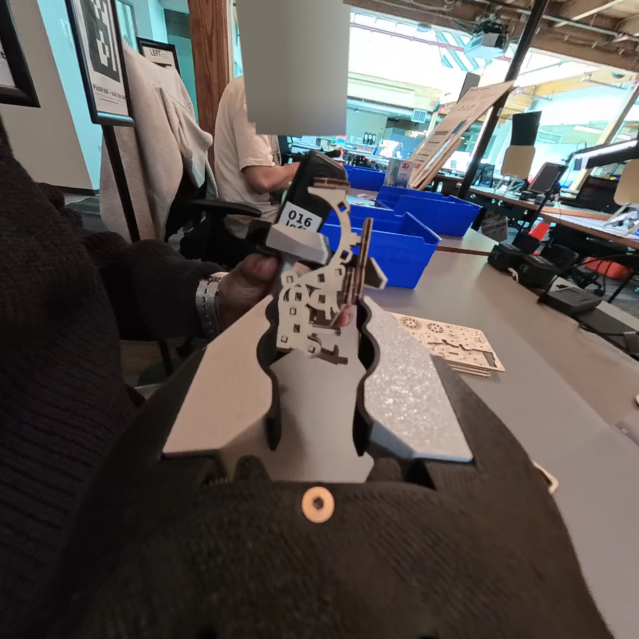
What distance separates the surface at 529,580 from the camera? 4.1 cm
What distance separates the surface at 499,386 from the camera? 32.2 cm
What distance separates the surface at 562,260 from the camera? 60.4 cm
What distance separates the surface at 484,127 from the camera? 135.7 cm
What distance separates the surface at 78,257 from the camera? 20.0 cm
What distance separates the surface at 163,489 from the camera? 5.6 cm
